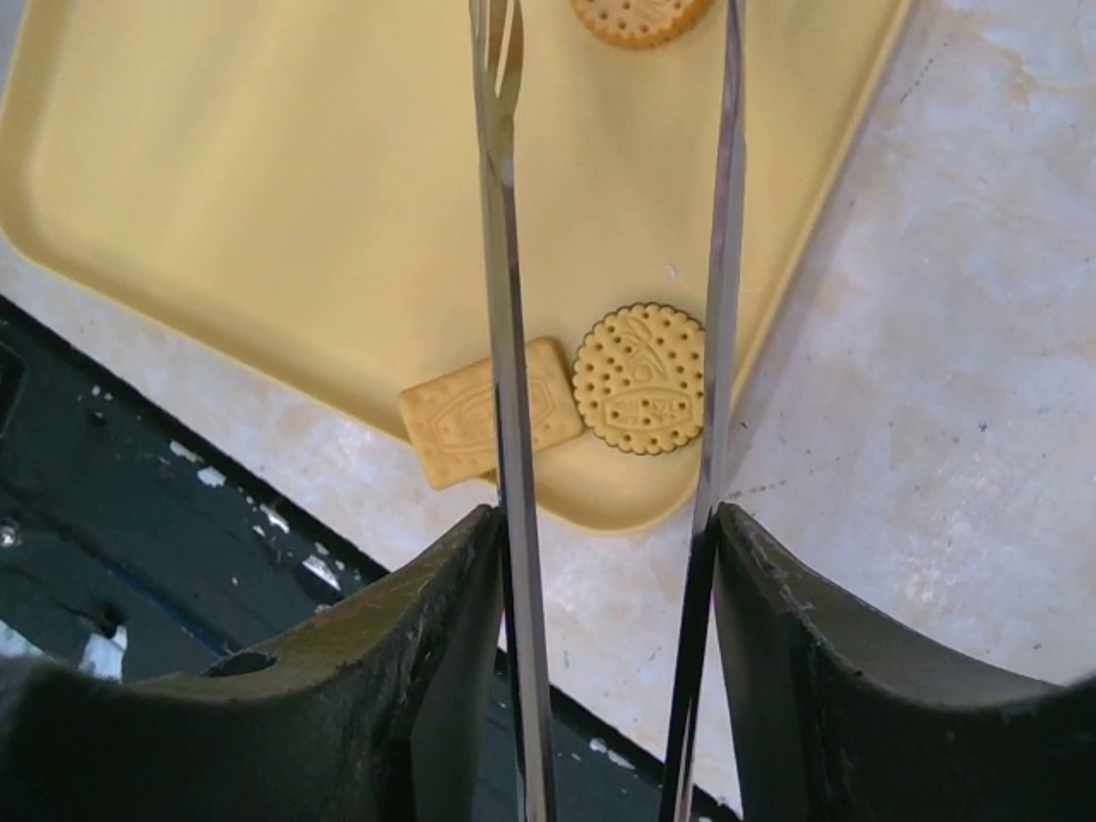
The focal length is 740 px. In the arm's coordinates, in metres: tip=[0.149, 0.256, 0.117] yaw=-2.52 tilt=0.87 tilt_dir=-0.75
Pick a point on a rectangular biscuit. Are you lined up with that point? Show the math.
Rectangular biscuit: pixel (449, 418)
Where the gripper would land, going straight down: (682, 471)
Gap right in the image: about -0.075 m
Gap up in the image: about 0.017 m
Image right, in the arm's axes = (cos(yaw), sin(yaw)) = (cos(-2.52), sin(-2.52)) = (-0.813, -0.582)
Image up, in the arm's axes = (-sin(yaw), cos(yaw)) = (0.582, -0.813)
Move = gap right * image right + gap up * image up = -0.075 * (-0.813, -0.582) + 0.017 * (0.582, -0.813) = (0.071, 0.030) m
Goal = tip + move = (0.149, 0.256) + (0.071, 0.030) = (0.220, 0.286) m
Distance to move = sqrt(0.071^2 + 0.030^2) = 0.077 m
Lined up (within 0.02 m)? 0.077 >= 0.02, so no
